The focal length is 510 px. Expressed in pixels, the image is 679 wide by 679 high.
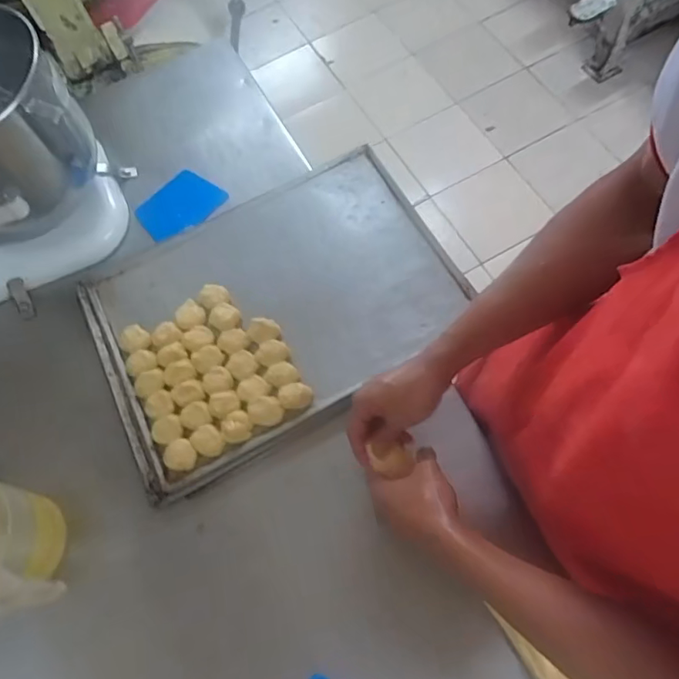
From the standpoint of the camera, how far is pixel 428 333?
652mm

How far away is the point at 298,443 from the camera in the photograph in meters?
0.644

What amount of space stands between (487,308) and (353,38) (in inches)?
76.50

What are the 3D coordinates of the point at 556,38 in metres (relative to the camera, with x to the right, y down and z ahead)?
(0.778, -1.076, 1.846)

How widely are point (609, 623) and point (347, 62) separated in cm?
207.8

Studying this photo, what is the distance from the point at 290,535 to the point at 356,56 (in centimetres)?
193.4

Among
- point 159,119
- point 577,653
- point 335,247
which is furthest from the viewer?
point 159,119

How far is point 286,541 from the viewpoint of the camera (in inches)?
23.74

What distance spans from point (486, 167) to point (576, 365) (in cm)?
149.2

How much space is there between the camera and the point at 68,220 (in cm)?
75.2

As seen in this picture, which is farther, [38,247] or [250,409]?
[38,247]

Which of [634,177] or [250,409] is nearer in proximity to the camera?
[634,177]

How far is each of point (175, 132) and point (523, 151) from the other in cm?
129.7

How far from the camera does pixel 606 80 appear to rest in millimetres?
1781

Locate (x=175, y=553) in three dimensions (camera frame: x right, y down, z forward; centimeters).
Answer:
(-19.2, 25.0, 59.8)

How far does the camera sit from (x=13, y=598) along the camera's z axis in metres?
0.482

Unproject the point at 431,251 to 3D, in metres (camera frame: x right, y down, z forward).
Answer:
(0.125, -0.118, 0.693)

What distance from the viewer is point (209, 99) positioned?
34.44 inches

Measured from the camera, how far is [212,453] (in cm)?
61.6

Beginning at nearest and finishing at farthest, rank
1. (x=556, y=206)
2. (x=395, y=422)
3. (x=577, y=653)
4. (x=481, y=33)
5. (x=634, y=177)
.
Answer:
(x=577, y=653) < (x=634, y=177) < (x=395, y=422) < (x=556, y=206) < (x=481, y=33)

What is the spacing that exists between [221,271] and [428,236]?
0.292m

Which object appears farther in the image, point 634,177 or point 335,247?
point 335,247

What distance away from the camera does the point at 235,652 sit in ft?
1.782
